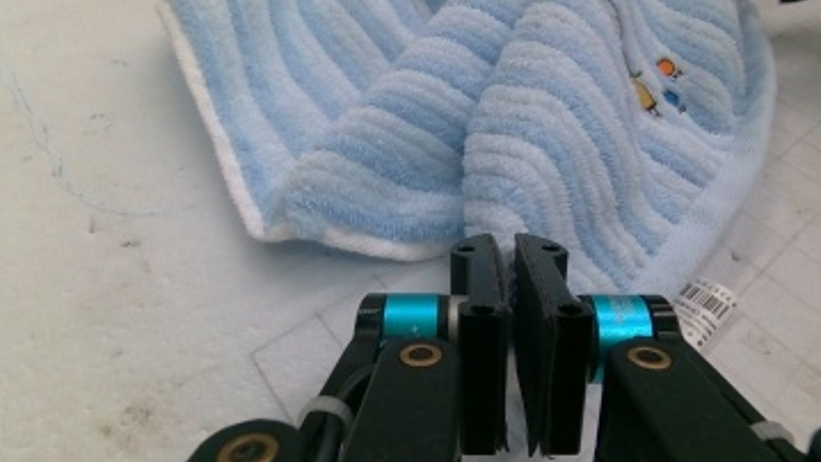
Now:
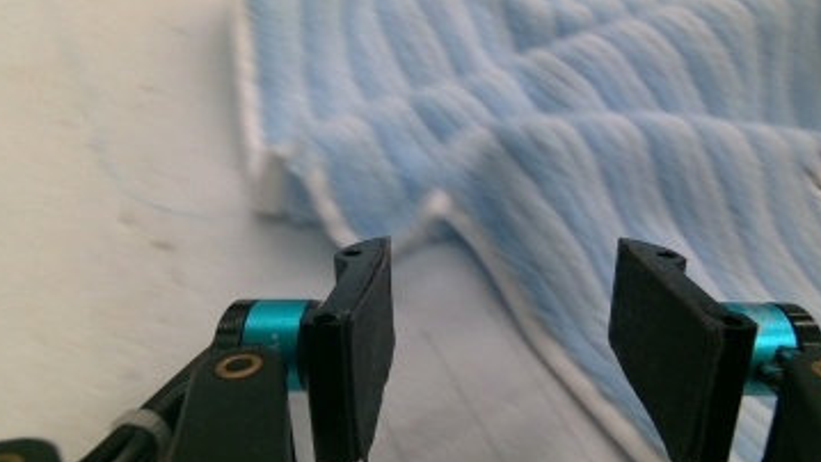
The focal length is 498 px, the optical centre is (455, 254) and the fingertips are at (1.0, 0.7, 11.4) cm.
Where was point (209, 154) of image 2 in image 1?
[161, 162]
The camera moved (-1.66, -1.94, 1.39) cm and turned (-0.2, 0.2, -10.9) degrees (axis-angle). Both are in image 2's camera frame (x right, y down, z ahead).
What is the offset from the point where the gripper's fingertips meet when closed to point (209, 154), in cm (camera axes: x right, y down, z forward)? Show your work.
Match in image 1: (161, 162)
Lens distortion: small
Without the rotation = (161, 162) rotated by (0.2, -0.2, 10.9) degrees = (181, 106)
Parallax in y = 106 − 154 = -48 px
Pixels from centre = 106 − 254 = -148 px
Depth = (focal length × move down − pixels from centre × move ahead) / parallax = (498 × (-1.94) − (-148) × 1.39) / (-48) = (-966.12 − (-205.72)) / (-48) = -760.4 / (-48) = 15.8 cm
Right of the camera = (x − centre x) × depth / focal length = (209 − 455) × 15.8 / 498 = -7.8 cm
Down from the camera = (y − centre y) × depth / focal length = (154 − 254) × 15.8 / 498 = -3.2 cm
From the fingertips = (right, down, depth) − fingertips = (-7.8, -3.2, 15.8) − (1.0, 0.7, 11.4) = (-8.8, -3.9, 4.4) cm
Would the fingertips close on that exact spot? no
